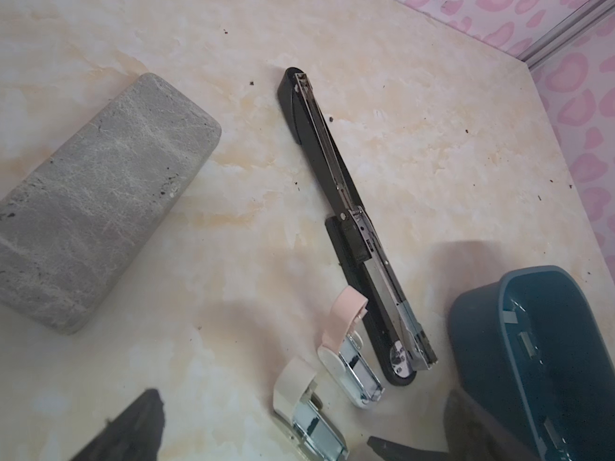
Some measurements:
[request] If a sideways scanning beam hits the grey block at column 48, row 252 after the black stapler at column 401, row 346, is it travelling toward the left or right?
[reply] left
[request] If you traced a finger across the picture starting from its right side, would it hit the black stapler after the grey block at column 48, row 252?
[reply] no
